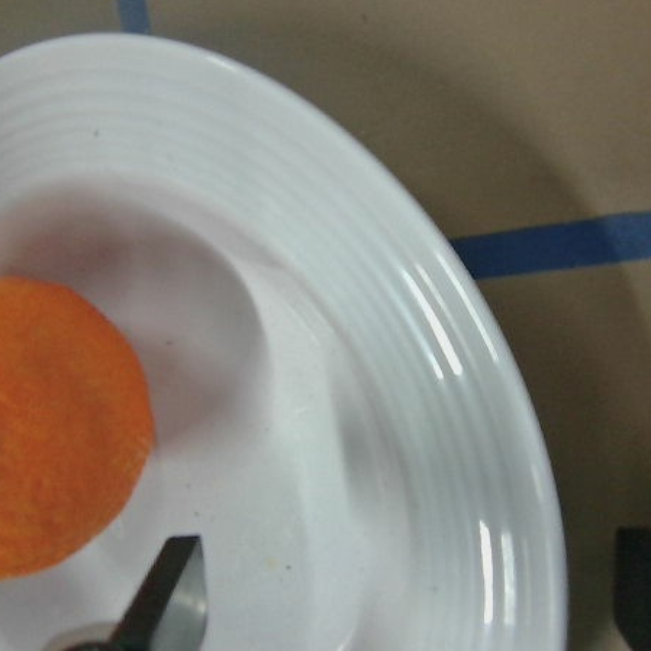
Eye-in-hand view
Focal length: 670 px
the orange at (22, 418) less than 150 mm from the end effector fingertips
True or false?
true
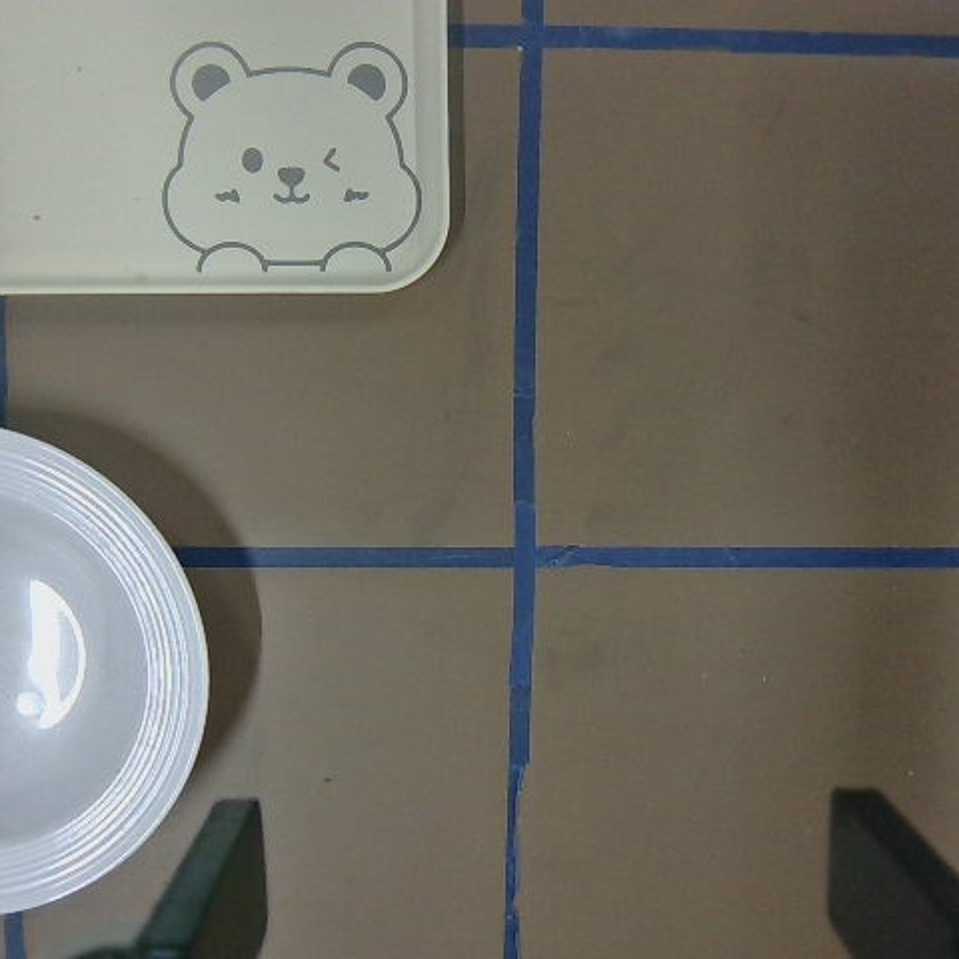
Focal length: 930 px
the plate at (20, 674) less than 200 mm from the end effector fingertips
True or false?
false
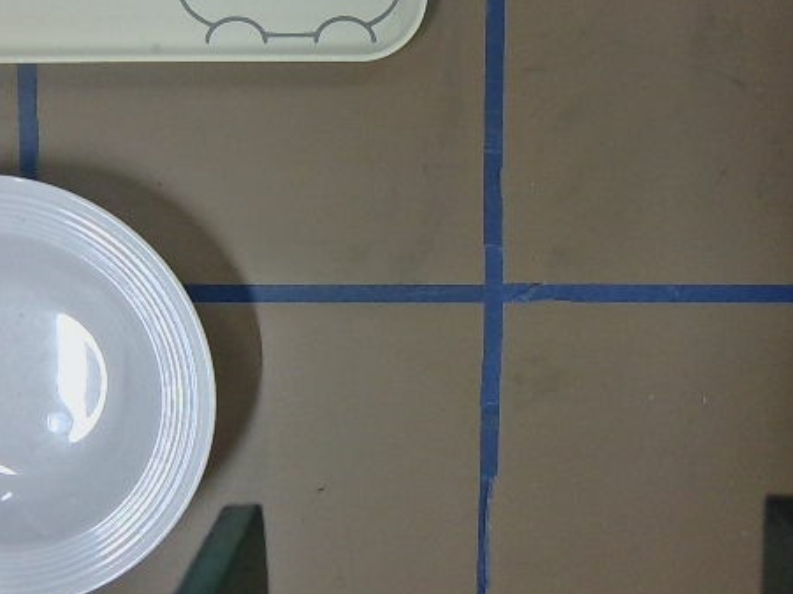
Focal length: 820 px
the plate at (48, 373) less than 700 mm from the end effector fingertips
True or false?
true
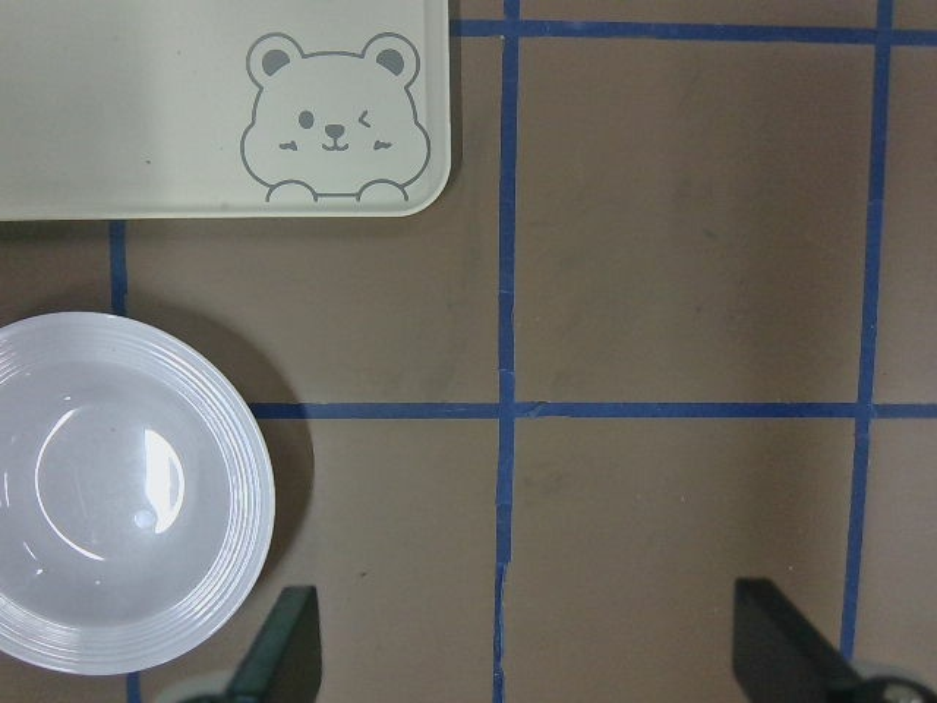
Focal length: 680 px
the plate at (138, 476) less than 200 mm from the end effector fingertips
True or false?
false
